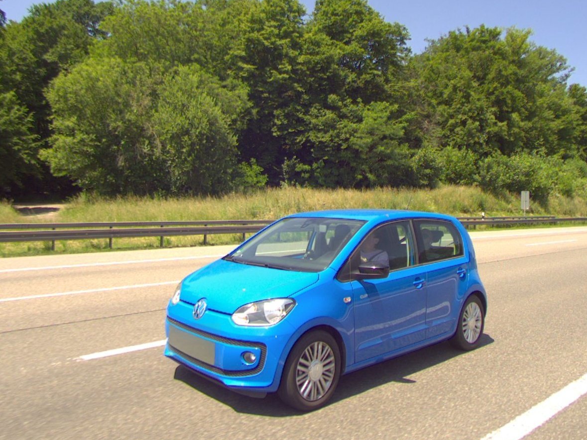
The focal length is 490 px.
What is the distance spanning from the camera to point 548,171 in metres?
52.8

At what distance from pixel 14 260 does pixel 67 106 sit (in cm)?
2216

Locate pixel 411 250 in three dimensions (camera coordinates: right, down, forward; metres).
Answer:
(1.19, 0.30, 5.13)

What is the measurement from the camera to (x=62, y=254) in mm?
15527

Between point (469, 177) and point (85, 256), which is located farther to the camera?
point (469, 177)

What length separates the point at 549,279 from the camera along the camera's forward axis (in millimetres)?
10640

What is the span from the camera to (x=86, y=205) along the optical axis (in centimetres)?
2968

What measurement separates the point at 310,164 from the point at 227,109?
10231 millimetres

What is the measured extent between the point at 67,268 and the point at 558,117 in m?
86.9

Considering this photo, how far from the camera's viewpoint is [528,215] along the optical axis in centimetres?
4217

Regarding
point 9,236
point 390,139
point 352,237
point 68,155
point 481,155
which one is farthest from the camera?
point 481,155

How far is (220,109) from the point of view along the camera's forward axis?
39099 millimetres

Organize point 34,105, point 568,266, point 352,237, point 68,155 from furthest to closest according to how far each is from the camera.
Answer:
1. point 34,105
2. point 68,155
3. point 568,266
4. point 352,237

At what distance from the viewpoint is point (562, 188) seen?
60.0 meters

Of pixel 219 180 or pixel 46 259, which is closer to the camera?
pixel 46 259

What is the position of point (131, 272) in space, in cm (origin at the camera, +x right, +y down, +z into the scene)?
(-377, 116, 1133)

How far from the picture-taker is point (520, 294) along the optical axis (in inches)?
348

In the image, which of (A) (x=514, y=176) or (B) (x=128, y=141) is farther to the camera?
(A) (x=514, y=176)

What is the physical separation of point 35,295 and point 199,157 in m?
24.8

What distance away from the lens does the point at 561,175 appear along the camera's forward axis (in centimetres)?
6057

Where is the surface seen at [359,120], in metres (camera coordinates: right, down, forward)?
(5.70, -8.34, 43.08)

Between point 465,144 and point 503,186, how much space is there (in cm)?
827

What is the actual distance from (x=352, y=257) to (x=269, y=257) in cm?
103
